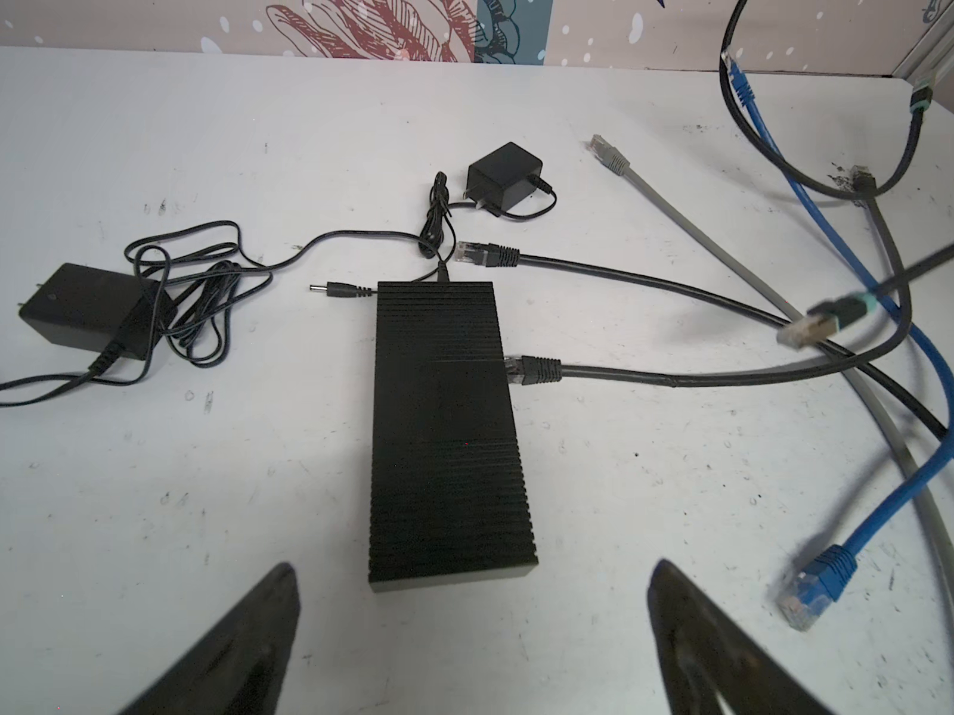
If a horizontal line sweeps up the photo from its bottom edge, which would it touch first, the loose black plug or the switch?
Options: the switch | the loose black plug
the switch

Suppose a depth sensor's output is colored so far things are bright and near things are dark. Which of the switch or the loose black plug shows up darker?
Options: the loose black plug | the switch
the switch

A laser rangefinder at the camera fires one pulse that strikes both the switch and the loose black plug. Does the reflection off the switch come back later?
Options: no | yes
no

